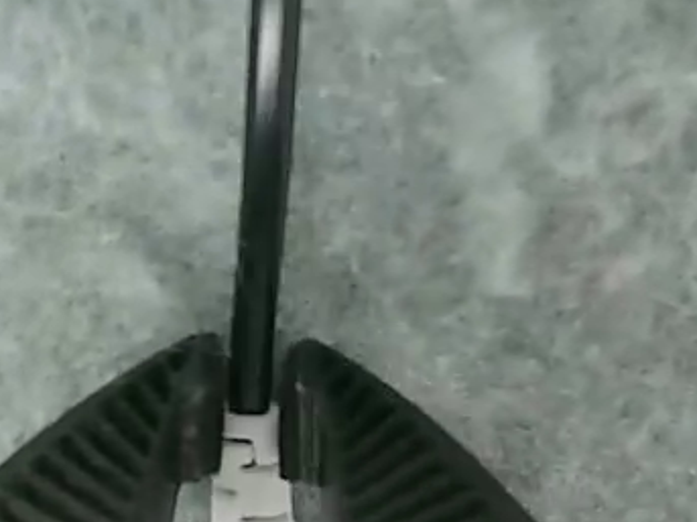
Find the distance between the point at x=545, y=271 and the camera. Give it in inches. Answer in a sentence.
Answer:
The distance from the camera to the point at x=545, y=271 is 5.1 inches.
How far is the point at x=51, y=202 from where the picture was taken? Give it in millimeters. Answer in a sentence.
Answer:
Along the camera's viewing axis, the point at x=51, y=202 is 114 millimeters out.
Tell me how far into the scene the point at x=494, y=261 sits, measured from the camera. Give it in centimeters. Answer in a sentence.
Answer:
The point at x=494, y=261 appears at a camera distance of 12.7 centimeters.
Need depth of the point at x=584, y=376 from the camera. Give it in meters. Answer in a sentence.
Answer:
From where the picture was taken, the point at x=584, y=376 is about 0.134 meters away.
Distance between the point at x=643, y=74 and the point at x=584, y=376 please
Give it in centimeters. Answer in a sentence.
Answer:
The point at x=643, y=74 and the point at x=584, y=376 sit about 4.3 centimeters from each other.
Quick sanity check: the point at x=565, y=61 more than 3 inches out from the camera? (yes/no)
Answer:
Yes
